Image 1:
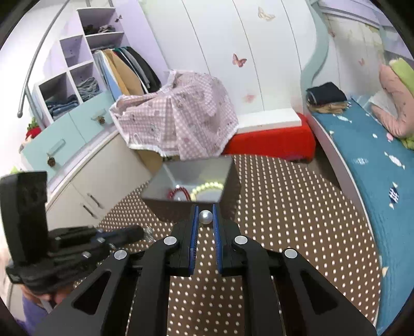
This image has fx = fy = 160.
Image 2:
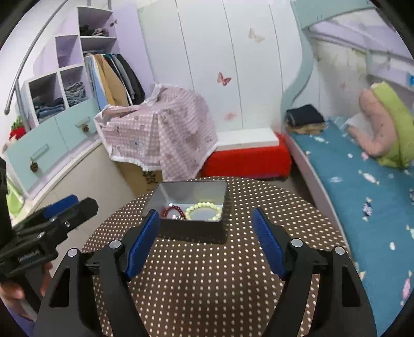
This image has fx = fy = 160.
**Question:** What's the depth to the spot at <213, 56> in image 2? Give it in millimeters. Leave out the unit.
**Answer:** 1107

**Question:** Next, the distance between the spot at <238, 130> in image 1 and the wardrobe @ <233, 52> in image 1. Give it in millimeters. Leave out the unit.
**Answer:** 688

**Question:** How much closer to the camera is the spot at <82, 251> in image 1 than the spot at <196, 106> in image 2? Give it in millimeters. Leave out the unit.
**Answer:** 1032

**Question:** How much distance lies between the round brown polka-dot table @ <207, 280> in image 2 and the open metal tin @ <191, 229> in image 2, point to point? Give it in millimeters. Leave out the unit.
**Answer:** 87

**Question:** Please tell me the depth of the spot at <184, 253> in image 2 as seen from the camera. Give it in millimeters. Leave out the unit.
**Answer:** 255

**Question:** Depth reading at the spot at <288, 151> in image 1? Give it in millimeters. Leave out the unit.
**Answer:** 1135

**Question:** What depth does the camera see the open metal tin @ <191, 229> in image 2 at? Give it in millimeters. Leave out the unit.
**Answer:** 245

